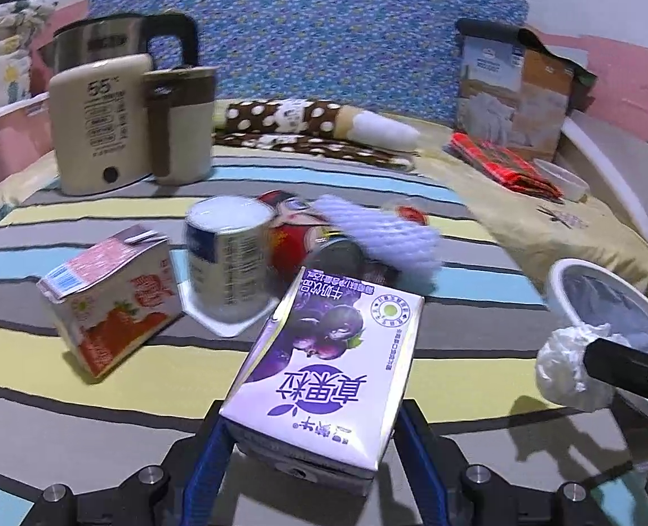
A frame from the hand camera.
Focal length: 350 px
measured depth of the purple milk carton at (326,367): 0.103 meters
the surface at (269,352) camera depth: 0.107 meters
the surface at (478,298) or the surface at (67,469) nearer camera: The surface at (67,469)
depth order the surface at (85,435) vs the surface at (549,508) - farther: The surface at (85,435)
excess range of the surface at (564,130) relative to the surface at (321,517): 1.001 meters
